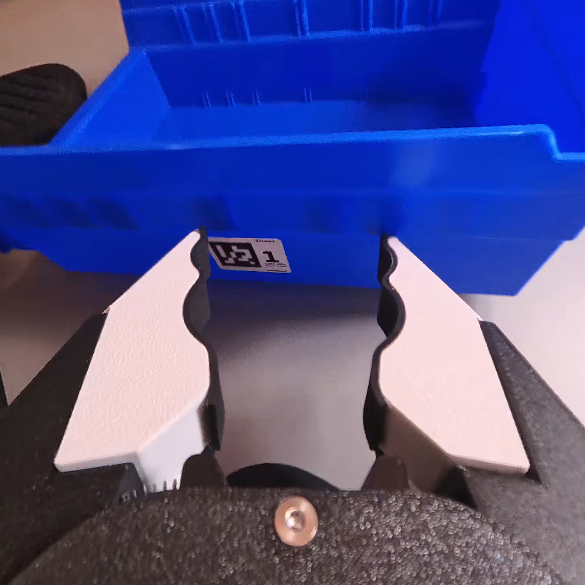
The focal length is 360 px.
> Tell me the distance from the camera to the black chair armrest at (23, 104). Give it in mm.
About 335 millimeters
> What is the depth value of pixel (334, 444)? Give it in mm.
About 179 millimeters
> What distance is pixel (283, 460) from the camera at? Give it in mm.
About 179 millimeters
> What's the distance from my viewpoint to pixel (456, 85)? Give it in mm.
About 254 millimeters
